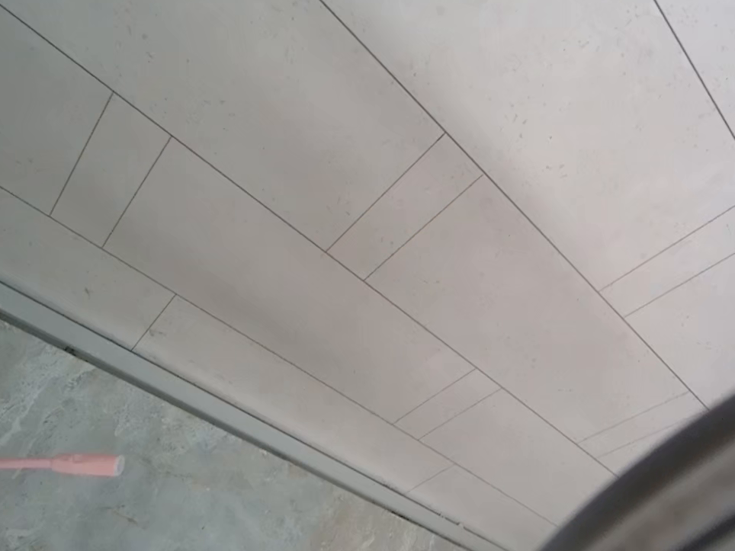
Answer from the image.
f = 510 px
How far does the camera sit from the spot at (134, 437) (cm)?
About 44.6 centimeters
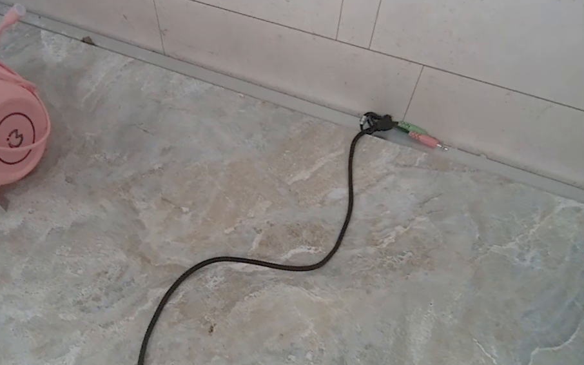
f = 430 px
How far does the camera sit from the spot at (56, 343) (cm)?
About 37.4 centimeters
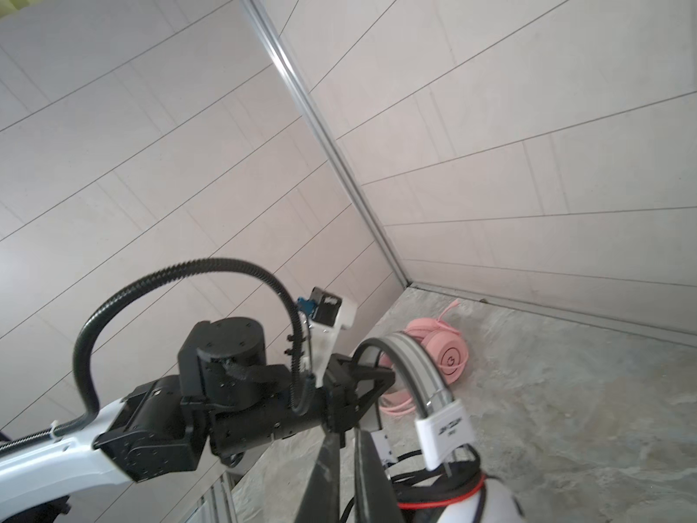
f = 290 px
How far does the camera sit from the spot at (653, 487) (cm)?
About 33.3 centimeters
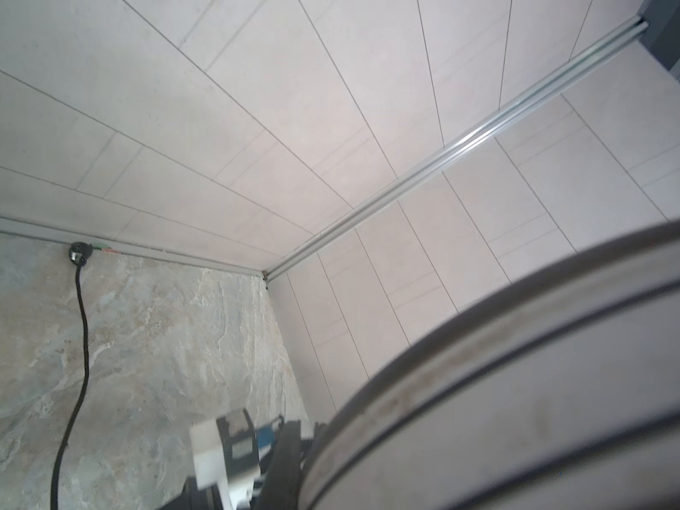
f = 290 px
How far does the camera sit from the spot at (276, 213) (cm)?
About 66.3 centimeters
